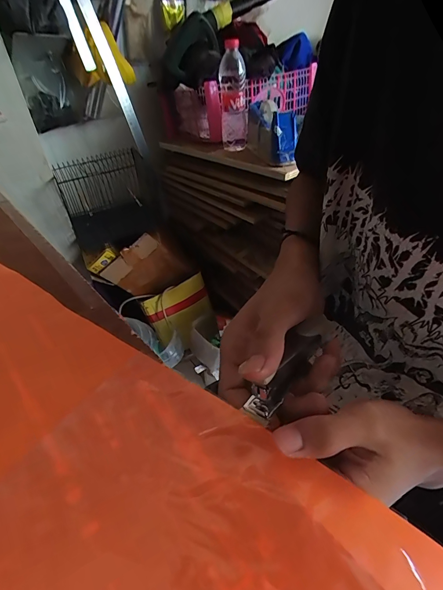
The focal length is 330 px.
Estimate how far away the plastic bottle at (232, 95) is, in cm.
76.5
